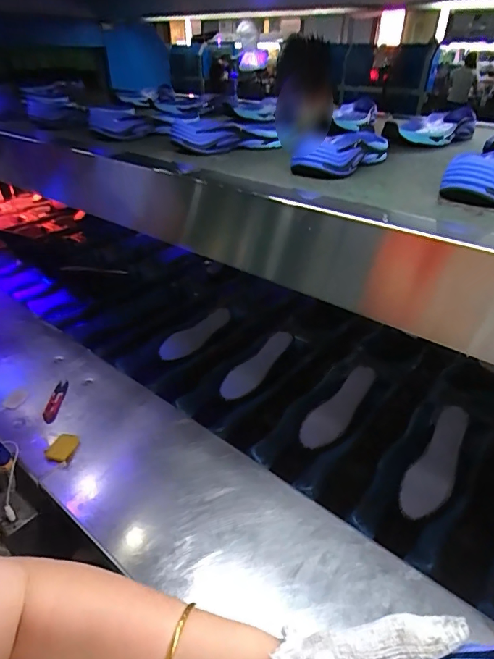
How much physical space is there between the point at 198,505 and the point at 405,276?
0.520 metres

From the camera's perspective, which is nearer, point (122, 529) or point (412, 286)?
point (122, 529)

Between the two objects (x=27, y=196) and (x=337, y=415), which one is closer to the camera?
(x=337, y=415)

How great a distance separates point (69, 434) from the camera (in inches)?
27.33

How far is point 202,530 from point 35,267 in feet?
3.482

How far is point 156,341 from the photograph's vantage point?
1.005 metres

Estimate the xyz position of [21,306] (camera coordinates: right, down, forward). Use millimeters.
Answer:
(-587, -59, 1081)

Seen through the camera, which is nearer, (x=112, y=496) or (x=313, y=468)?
(x=112, y=496)

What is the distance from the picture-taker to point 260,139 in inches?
25.75

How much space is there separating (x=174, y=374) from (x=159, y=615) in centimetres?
65.6

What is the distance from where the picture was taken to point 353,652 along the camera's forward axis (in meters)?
0.247

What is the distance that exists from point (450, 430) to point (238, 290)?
0.692m

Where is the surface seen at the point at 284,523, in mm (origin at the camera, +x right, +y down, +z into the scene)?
(52, 269, 577)

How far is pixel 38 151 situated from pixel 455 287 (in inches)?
29.89

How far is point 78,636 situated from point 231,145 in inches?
24.26

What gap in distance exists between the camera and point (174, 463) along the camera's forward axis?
0.659m

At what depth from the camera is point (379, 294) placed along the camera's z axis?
78.6cm

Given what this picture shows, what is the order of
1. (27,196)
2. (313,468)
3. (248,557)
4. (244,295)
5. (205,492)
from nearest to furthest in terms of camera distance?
(248,557) → (205,492) → (313,468) → (244,295) → (27,196)

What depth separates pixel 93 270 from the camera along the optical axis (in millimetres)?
1200

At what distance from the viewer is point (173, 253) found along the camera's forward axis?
137.9cm

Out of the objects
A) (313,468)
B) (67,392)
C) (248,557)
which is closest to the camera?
(248,557)

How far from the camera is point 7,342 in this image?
93.5 cm

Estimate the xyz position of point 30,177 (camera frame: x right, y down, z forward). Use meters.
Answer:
(-0.415, -0.292, 0.795)
